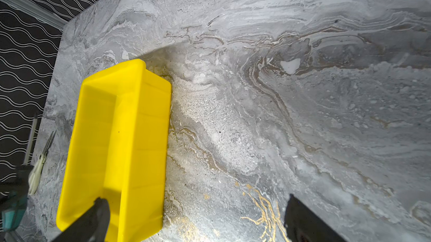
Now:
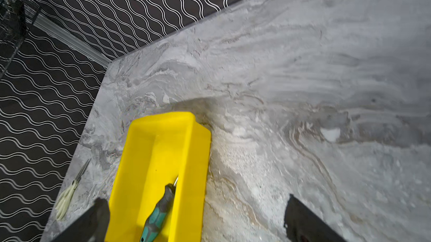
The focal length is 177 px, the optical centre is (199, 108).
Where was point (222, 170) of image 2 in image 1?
[183, 122]
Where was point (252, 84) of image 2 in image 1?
[212, 23]
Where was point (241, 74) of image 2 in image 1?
[201, 14]
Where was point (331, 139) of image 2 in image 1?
[290, 71]
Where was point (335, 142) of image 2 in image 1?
[294, 73]
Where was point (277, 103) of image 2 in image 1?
[237, 41]
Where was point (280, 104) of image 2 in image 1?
[240, 41]
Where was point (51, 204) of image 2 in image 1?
[24, 181]
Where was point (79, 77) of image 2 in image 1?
[30, 42]
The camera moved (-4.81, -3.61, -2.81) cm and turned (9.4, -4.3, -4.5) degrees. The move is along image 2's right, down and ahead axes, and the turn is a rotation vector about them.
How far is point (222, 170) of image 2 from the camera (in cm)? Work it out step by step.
Same point in image 1: (183, 122)
Lens distortion: small
With the camera's turn undone = (183, 122) rotated by (-9.4, 4.3, 4.5) degrees = (194, 151)
Parallax in x = 194 - 222 = -28 px
Pixels from centre = 194 - 199 = -5 px
Depth = (focal length * move right - pixels from centre * move ahead) / parallax = (177 * (-4.81) - (-5) * (-2.81)) / (-28) = (-851.37 - 14.05) / (-28) = -865.42 / (-28) = 30.9 cm
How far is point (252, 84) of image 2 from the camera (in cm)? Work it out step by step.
Same point in image 1: (212, 23)
Lens distortion: small, but non-square pixels can throw off triangulation
Estimated depth: about 33.2 cm
